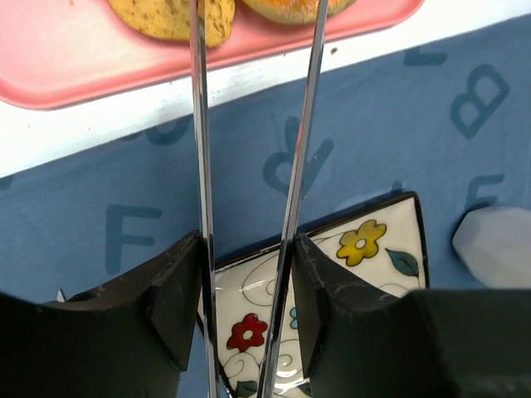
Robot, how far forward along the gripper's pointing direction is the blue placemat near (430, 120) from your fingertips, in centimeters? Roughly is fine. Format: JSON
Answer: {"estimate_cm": 15}
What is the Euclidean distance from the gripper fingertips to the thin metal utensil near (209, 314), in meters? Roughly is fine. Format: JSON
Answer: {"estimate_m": 0.04}
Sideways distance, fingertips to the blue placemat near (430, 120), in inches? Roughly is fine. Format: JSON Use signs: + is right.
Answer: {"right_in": 6}
